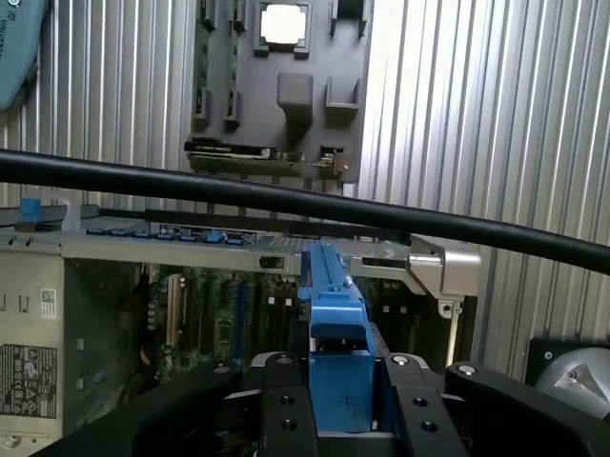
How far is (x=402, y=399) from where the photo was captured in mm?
88

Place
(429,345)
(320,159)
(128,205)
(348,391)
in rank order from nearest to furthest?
(348,391) < (429,345) < (320,159) < (128,205)

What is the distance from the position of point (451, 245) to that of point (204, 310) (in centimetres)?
30.1

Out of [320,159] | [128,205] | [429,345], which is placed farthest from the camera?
[128,205]

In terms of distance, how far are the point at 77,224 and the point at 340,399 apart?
31.3 cm

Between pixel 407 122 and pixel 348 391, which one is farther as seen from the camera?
pixel 407 122

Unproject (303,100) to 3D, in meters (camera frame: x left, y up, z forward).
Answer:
(0.001, 0.110, 0.310)

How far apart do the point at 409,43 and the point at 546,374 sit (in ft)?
1.462

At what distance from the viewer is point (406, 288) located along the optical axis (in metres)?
0.456

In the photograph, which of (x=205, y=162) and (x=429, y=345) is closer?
(x=429, y=345)

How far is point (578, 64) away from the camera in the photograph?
0.446 metres

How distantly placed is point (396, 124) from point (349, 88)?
0.233ft

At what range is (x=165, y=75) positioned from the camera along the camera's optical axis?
452mm

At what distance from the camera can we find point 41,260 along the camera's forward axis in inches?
12.14

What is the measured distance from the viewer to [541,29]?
1.453ft

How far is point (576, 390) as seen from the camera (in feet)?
1.468

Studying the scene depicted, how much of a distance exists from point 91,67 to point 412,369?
0.512 meters

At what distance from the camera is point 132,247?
303 millimetres

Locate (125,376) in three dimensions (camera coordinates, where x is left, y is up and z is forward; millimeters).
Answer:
(208, -167, 431)

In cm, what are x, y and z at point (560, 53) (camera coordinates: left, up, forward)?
(-30.7, 21.5, 44.5)

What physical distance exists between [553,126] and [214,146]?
402 mm

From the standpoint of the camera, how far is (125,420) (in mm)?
80

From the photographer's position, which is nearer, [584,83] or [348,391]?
[348,391]
